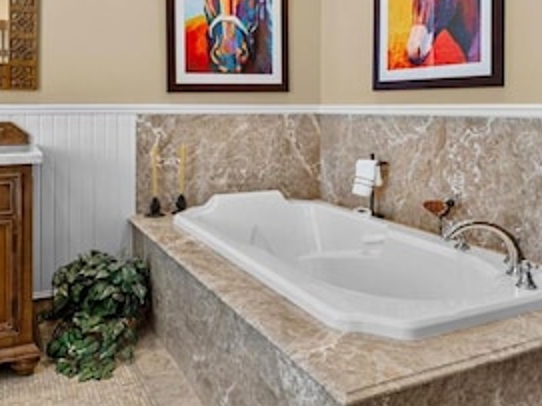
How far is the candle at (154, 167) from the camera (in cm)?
304.5
